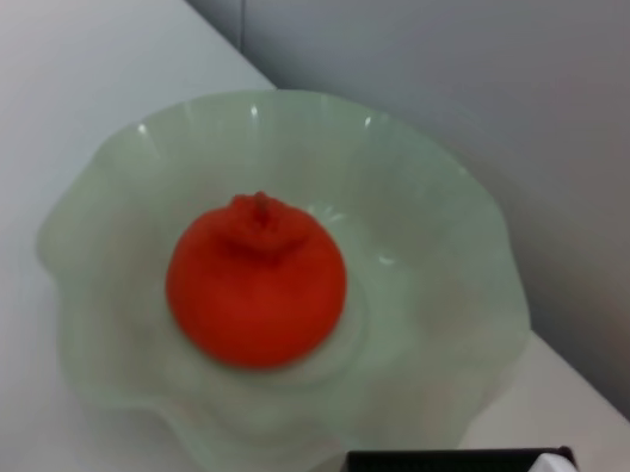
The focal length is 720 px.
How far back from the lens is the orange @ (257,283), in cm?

About 32 cm.

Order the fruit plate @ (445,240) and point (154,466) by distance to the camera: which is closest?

Point (154,466).

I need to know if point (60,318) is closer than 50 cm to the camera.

Yes.

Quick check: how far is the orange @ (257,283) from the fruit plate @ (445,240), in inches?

About 4 in.

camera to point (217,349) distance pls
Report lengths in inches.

About 13 in.

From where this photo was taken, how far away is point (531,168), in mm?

About 364 mm.

